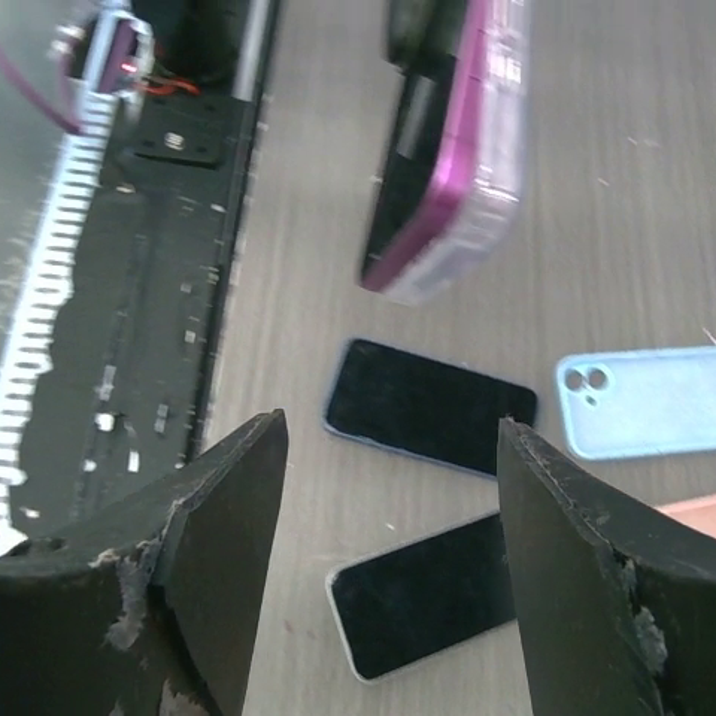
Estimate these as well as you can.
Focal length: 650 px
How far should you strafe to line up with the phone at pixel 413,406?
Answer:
About 0.4 inches right.
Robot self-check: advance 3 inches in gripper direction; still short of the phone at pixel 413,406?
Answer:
Yes
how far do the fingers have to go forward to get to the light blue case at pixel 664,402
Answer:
The light blue case at pixel 664,402: 7.8 inches.
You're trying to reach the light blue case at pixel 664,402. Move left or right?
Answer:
Pretty sure it's right.
